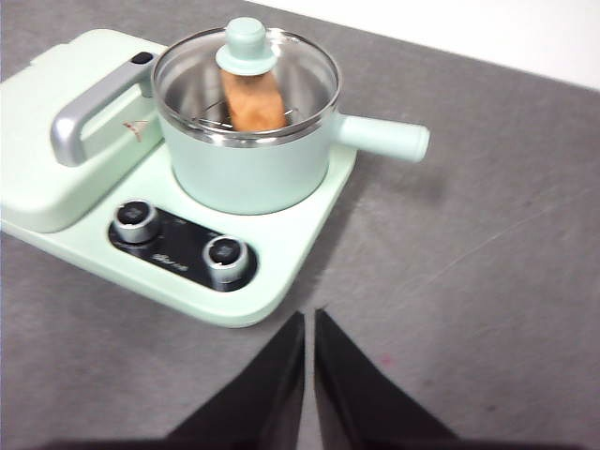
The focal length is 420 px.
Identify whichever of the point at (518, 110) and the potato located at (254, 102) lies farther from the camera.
the point at (518, 110)

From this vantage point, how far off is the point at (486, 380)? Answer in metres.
0.353 metres

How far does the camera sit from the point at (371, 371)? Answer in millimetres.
87 millimetres

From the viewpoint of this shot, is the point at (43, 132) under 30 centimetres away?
no

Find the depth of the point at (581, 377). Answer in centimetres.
35.9 centimetres

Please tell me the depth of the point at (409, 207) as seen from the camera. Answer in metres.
0.467 metres

